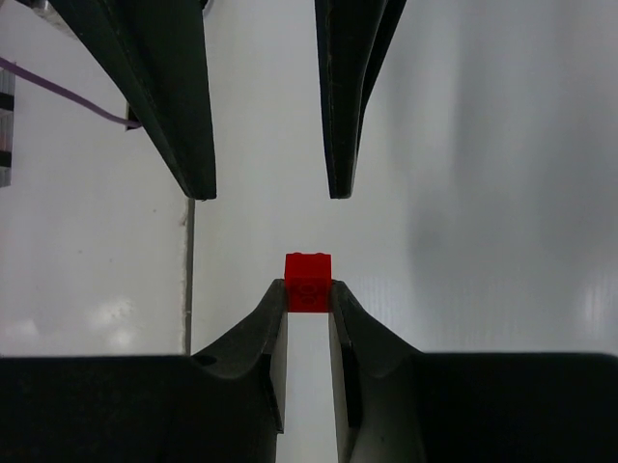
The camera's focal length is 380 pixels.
Range to the larger red lego?
a: 23 cm
b: 13 cm
Answer: b
